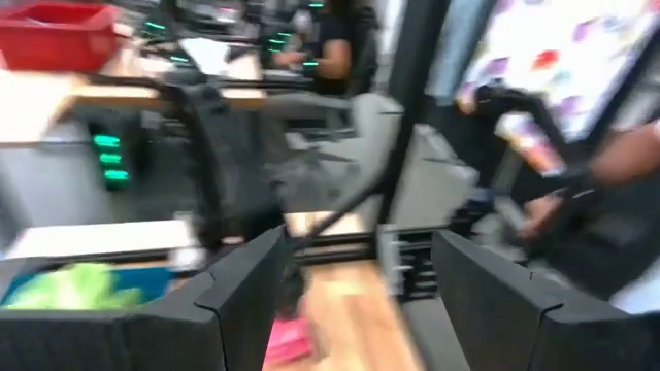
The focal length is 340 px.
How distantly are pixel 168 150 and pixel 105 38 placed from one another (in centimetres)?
111.9

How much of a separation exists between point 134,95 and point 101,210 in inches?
39.71

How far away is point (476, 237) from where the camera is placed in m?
0.799

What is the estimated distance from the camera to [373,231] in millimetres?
765

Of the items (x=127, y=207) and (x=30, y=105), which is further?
(x=127, y=207)

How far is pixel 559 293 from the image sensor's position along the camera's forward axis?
6.6 centimetres

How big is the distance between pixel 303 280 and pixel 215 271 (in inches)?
16.52

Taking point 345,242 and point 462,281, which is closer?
point 462,281

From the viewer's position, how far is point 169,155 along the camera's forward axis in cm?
261.5

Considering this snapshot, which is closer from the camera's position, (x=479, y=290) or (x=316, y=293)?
(x=479, y=290)

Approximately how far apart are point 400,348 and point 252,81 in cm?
143.9

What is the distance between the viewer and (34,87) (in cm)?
138.7

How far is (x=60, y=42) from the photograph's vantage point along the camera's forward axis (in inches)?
58.86

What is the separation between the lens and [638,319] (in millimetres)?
43

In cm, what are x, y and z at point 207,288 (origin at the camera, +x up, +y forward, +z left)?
(-2.0, 6.6, 2.5)

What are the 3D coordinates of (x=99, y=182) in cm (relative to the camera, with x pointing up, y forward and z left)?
(3.7, 229.0, 161.2)

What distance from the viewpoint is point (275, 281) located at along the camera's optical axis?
9.3 centimetres
